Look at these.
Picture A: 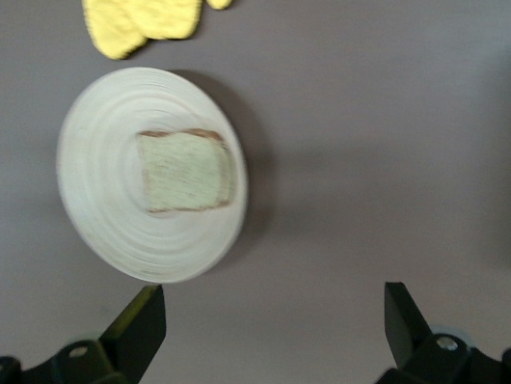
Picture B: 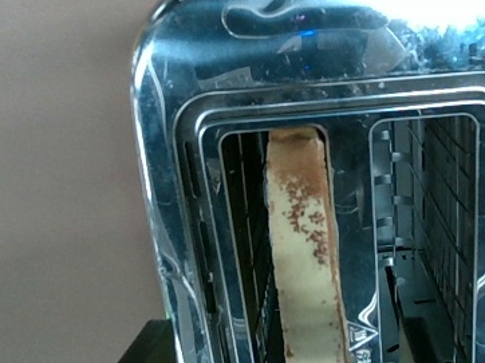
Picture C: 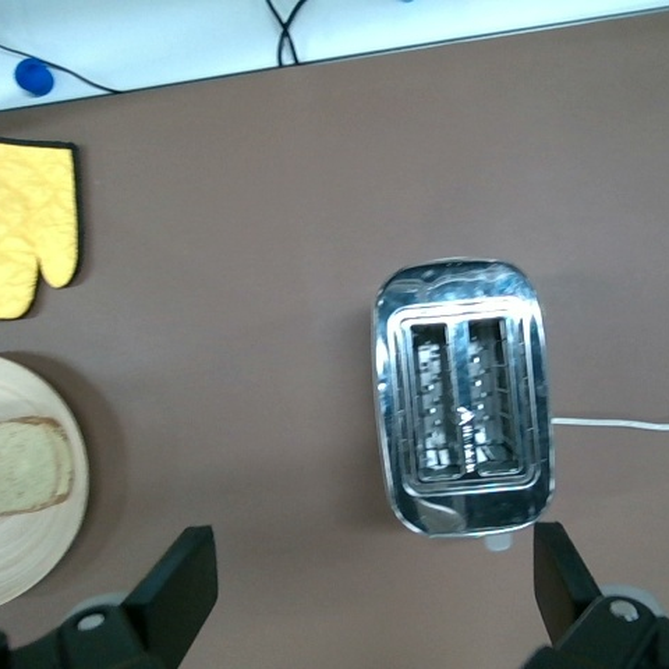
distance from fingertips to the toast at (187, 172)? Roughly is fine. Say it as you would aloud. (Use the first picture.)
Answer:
Thirty-eight centimetres
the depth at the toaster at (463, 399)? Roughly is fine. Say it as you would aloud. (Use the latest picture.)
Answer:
Forty-nine centimetres
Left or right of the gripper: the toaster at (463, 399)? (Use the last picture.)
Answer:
Right
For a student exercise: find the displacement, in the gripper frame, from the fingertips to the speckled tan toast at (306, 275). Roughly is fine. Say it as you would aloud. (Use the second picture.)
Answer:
Right one centimetre, up two centimetres, back zero centimetres
